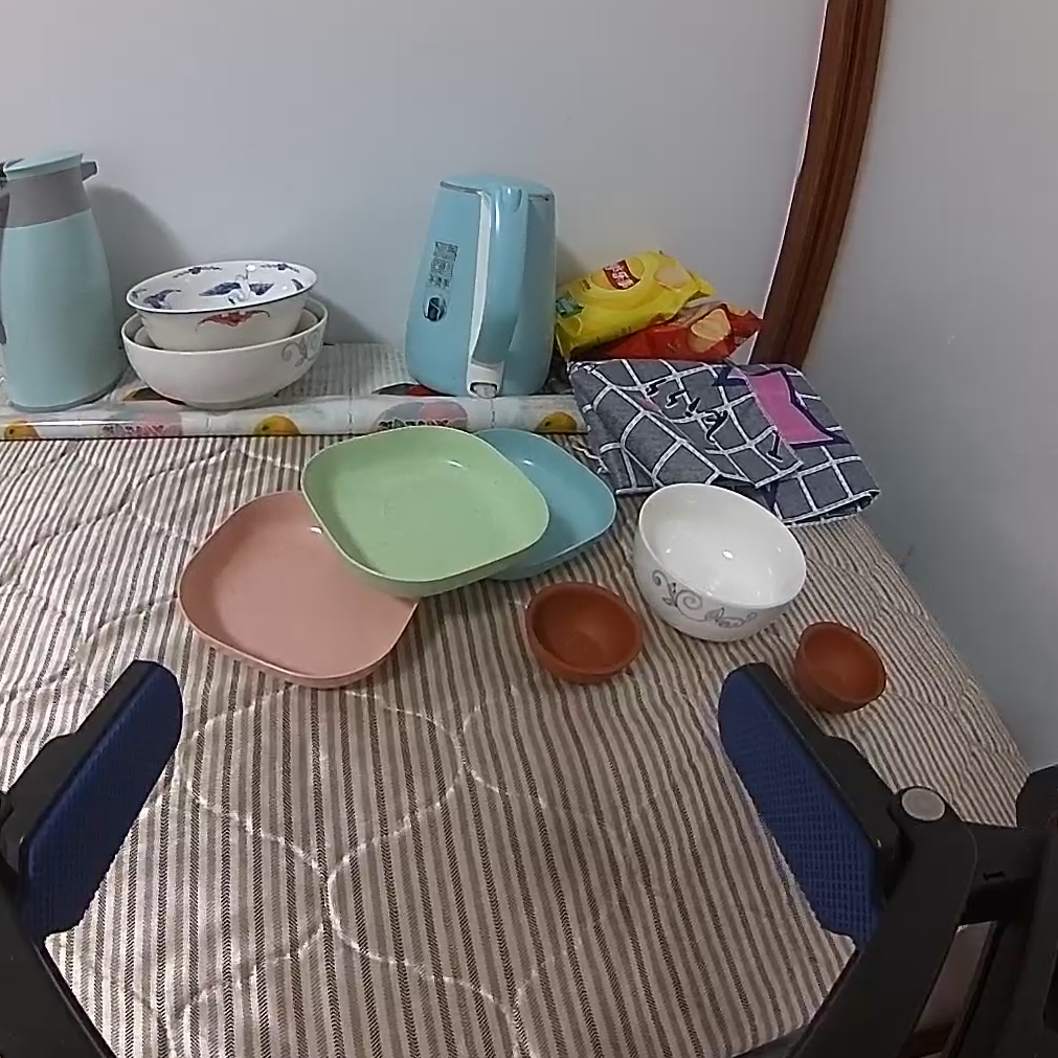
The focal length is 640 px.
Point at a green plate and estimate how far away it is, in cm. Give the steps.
Position in the image: (424, 509)
Edge pixels: (329, 537), (522, 473)
Size in pixels = √((522 − 329)² + (537 − 473)²) = 203 px
True size ≈ 13.5 cm
Distance from the camera = focal length × true size ÷ size in pixels = 640 × 13.5 ÷ 203 = 42.6 cm
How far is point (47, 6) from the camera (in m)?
0.42
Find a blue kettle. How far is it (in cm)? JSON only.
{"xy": [482, 306], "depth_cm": 53.3}
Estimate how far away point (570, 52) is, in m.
0.56
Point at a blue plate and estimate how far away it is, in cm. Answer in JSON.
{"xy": [581, 504], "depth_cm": 48.1}
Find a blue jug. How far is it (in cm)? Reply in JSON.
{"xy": [52, 296], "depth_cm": 48.3}
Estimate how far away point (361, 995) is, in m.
0.21
